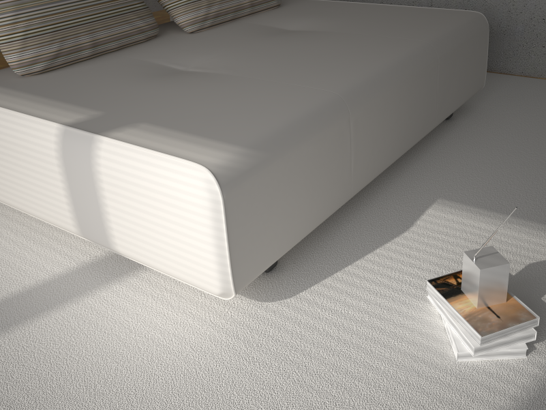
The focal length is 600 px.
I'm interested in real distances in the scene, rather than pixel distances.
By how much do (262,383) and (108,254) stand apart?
0.87 m

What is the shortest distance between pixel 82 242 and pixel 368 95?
3.94ft

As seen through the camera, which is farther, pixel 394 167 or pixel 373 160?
pixel 394 167

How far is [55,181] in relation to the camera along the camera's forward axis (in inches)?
81.7

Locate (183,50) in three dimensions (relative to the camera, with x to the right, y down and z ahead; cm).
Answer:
(-41, -71, 272)

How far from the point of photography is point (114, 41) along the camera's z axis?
2718mm

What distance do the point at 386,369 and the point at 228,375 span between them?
1.39ft

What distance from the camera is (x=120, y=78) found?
238 centimetres

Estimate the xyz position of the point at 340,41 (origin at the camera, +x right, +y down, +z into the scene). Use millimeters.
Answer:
(305, -737, 2664)

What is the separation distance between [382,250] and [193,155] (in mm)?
809

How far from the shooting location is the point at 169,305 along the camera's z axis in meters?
1.96

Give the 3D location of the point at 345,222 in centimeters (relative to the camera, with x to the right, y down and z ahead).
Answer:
(27, 7, 230)

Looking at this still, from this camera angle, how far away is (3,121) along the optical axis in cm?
215

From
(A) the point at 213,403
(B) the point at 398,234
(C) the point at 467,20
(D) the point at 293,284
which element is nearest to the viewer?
(A) the point at 213,403

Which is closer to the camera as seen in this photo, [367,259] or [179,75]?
[367,259]

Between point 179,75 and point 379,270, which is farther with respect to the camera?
point 179,75

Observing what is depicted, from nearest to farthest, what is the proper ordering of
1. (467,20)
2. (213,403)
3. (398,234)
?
(213,403)
(398,234)
(467,20)

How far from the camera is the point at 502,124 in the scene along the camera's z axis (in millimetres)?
3011

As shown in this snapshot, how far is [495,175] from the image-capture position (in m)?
2.54

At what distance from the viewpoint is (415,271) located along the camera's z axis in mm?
2002

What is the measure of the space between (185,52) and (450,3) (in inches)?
77.4

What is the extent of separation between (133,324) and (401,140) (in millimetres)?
1271

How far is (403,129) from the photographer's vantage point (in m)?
2.46
